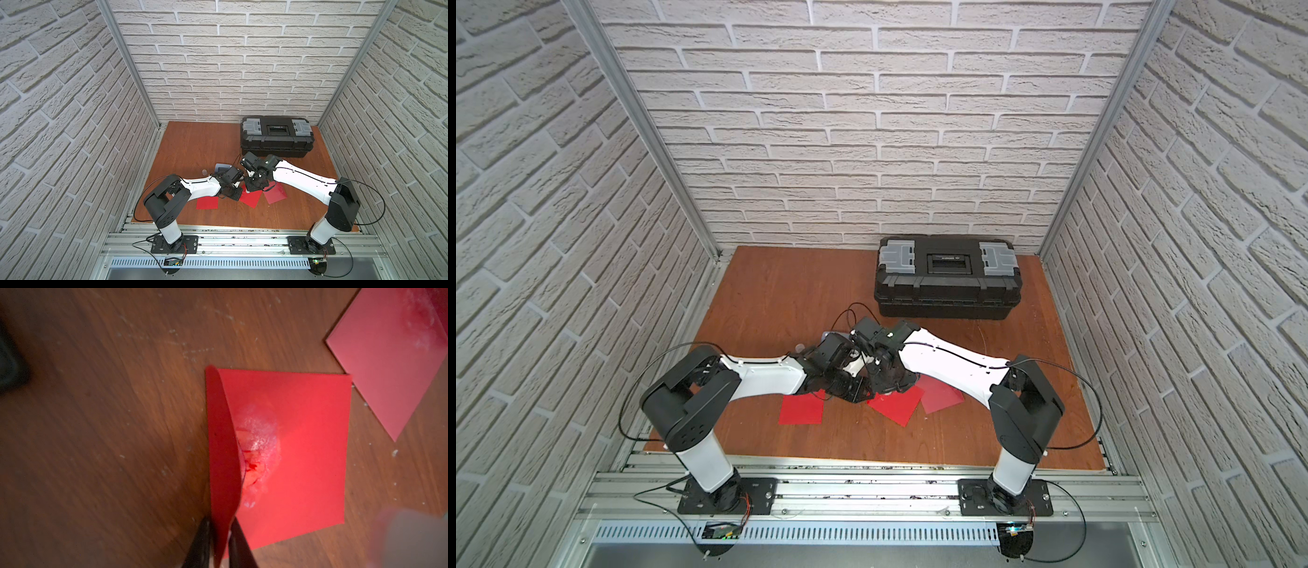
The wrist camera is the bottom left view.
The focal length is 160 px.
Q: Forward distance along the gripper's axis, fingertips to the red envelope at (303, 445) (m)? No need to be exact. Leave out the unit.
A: 0.03
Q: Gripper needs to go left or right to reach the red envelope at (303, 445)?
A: right
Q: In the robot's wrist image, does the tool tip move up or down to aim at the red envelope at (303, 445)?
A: up
